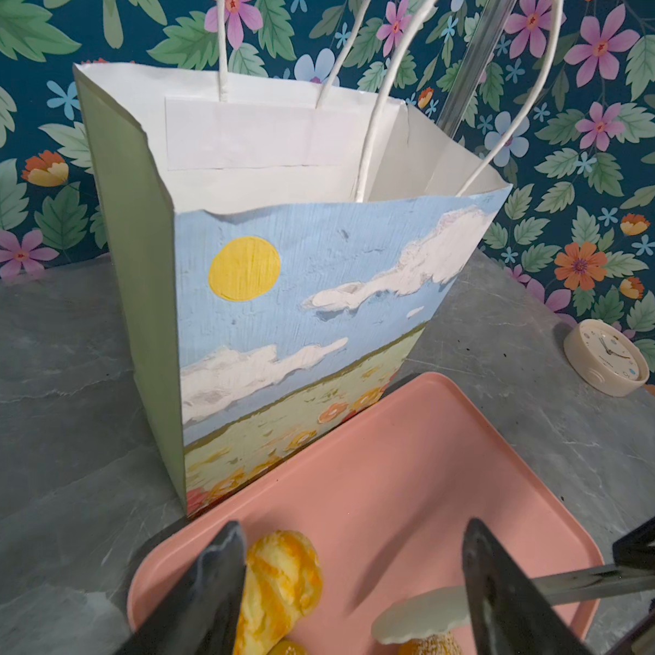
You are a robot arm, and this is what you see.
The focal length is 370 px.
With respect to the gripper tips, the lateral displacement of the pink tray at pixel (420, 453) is 7 cm to the right.
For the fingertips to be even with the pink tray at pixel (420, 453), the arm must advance 24 cm.
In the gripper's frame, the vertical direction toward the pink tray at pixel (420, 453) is down.
